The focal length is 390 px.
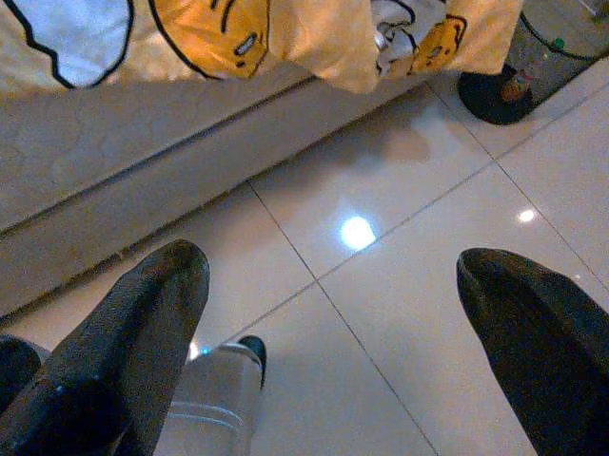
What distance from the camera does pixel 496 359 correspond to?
8.7 cm

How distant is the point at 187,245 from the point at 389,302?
0.695 m

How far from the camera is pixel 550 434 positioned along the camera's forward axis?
0.232 feet

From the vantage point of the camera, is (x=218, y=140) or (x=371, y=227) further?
(x=371, y=227)

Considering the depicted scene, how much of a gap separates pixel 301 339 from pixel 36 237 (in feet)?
1.472

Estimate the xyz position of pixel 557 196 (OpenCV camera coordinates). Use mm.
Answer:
(565, -73, 862)

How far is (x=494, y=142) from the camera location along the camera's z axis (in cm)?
88.2

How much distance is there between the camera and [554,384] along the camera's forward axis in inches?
2.69

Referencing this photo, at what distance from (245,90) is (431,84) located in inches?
22.42

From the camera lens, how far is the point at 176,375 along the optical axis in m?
0.082

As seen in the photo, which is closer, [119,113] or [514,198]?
[119,113]

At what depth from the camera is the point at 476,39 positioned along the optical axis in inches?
25.85

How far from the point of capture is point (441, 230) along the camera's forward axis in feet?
2.652

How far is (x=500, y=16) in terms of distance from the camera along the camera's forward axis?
605mm

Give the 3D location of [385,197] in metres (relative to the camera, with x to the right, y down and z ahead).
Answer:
(0.170, -0.066, 0.818)

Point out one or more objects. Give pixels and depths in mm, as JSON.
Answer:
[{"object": "bed", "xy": [113, 180], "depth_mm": 517}]

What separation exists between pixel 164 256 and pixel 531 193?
0.942m

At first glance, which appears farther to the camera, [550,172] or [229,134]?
[550,172]
